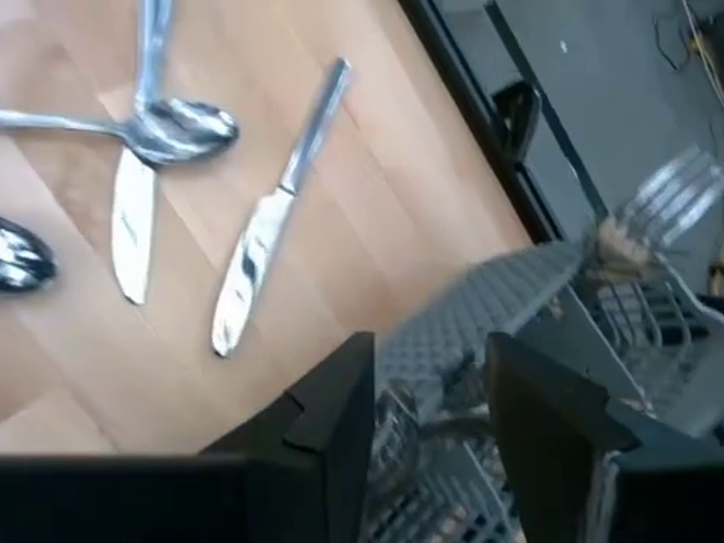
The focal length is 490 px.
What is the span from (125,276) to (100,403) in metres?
0.067

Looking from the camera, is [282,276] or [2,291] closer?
[2,291]

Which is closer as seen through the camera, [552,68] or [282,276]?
[282,276]

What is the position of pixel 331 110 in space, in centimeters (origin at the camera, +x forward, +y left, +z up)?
(34.5, 2.1, 11.3)

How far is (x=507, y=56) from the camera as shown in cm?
168.2

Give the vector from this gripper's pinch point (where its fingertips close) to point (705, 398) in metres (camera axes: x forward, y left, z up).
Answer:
(0.131, -0.158, -0.047)

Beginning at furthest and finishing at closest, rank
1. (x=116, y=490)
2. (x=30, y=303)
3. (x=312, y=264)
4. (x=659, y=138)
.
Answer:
(x=659, y=138)
(x=312, y=264)
(x=30, y=303)
(x=116, y=490)

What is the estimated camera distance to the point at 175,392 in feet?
0.906

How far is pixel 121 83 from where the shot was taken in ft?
0.932

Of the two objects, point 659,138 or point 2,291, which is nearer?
point 2,291

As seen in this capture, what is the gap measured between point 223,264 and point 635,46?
2.413 m

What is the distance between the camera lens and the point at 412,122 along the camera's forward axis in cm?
37.9

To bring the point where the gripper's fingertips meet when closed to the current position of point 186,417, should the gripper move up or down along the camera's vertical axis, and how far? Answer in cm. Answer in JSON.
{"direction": "down", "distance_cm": 6.3}

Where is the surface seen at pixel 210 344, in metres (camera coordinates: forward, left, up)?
(0.288, 0.087, -0.042)

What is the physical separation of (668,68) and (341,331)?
100.25 inches

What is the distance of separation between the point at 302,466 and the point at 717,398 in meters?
0.264

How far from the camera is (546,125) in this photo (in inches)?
68.30

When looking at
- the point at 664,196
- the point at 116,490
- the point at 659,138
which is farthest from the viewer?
the point at 659,138

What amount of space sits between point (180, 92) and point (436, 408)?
23.7 centimetres

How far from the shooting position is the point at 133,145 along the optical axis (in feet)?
0.897

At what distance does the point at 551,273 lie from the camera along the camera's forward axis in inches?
10.21

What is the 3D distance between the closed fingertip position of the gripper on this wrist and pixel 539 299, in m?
0.148

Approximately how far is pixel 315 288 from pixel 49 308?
0.145 m

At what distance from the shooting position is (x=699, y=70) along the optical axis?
7.554ft

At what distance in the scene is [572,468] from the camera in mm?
68

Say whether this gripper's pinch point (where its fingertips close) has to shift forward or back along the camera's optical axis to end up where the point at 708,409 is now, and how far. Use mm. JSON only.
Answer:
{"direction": "forward", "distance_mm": 124}

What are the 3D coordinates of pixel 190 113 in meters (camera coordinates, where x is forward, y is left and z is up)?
(0.275, 0.094, 0.087)
